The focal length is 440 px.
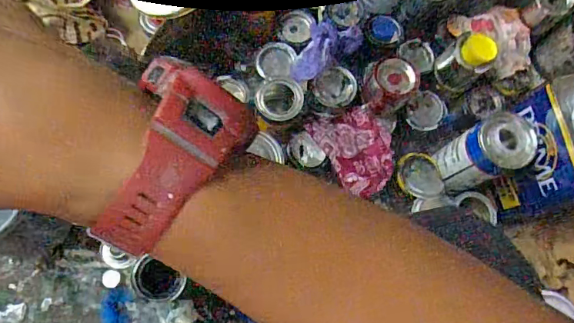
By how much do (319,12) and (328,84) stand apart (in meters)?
0.137

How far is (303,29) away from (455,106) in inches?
11.50

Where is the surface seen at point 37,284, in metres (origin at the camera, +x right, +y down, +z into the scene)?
(-0.389, 0.193, 0.679)

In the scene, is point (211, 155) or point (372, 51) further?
point (372, 51)

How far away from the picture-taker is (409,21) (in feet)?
2.539

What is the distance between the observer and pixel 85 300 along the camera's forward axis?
2.255ft

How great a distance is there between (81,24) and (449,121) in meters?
0.664

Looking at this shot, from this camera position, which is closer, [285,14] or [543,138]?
[543,138]

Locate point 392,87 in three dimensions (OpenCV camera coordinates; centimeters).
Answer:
(16.8, -11.8, 69.3)

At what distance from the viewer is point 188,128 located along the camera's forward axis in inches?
6.24

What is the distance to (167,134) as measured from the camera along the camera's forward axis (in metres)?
0.155

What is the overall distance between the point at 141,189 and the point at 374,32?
0.695 meters

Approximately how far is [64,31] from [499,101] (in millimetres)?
764

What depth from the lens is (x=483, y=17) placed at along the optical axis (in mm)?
783

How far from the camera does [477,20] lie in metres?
0.784

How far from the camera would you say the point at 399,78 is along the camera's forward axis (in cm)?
68.7

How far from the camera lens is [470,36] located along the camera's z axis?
67.7 cm

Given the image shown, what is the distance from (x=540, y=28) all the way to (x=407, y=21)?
0.255m

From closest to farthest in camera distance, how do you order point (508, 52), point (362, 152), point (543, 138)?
point (543, 138) < point (362, 152) < point (508, 52)

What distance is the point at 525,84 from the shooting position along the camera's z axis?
0.765 m

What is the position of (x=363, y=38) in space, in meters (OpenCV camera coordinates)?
(0.135, -0.218, 0.768)

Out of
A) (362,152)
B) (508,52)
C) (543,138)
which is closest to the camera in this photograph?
(543,138)
